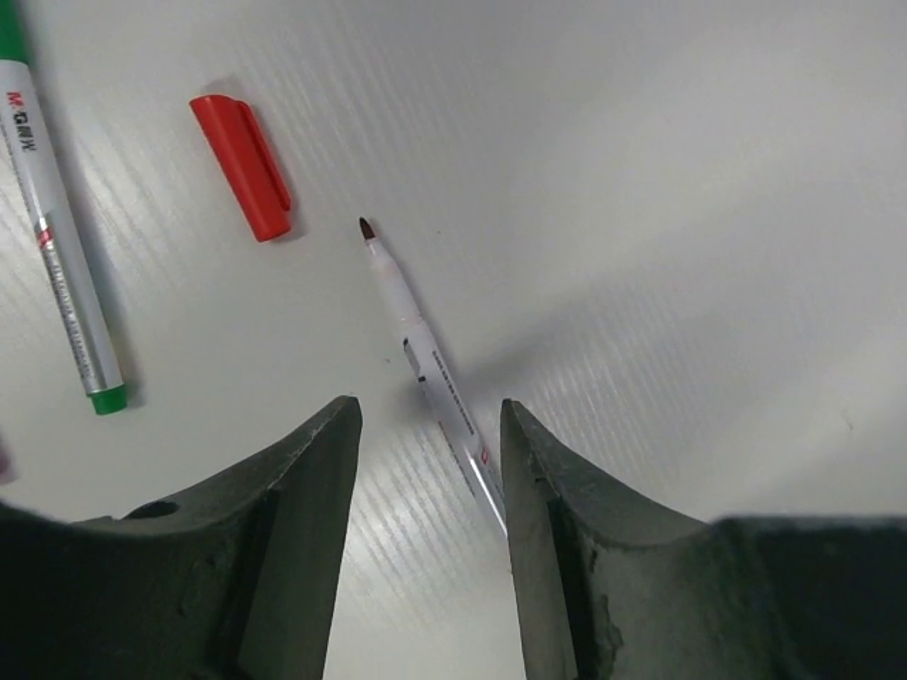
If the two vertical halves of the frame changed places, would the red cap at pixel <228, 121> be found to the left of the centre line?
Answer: no
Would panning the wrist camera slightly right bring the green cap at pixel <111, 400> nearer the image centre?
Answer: no
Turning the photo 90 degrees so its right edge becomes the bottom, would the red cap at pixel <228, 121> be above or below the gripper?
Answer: above
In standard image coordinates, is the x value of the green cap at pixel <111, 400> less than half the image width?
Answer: yes
